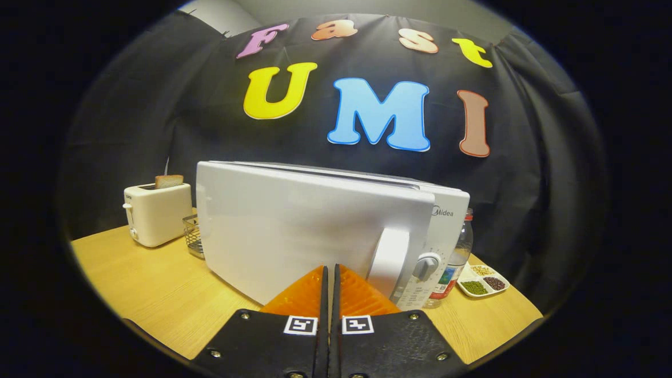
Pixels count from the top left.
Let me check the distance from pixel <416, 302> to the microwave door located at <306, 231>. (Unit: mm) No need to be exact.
The microwave door located at <306, 231> lies at a distance from pixel <416, 302> of about 231 millimetres.

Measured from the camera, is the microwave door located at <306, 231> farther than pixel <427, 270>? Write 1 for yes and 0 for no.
0

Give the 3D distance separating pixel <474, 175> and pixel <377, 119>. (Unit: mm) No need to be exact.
The distance from pixel <474, 175> to pixel <377, 119> is 406 millimetres.

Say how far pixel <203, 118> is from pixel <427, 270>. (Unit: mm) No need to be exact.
Pixel <203, 118> and pixel <427, 270> are 997 millimetres apart.

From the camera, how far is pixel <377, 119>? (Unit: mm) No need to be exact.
Looking through the camera, pixel <377, 119> is about 555 millimetres away.

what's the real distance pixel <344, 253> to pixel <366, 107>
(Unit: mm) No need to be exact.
Pixel <344, 253> and pixel <366, 107> are 562 millimetres apart.

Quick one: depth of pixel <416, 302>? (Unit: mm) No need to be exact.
The picture puts pixel <416, 302> at a depth of 221 millimetres.

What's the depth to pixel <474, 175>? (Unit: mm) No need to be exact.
The distance from the camera to pixel <474, 175> is 522 millimetres.

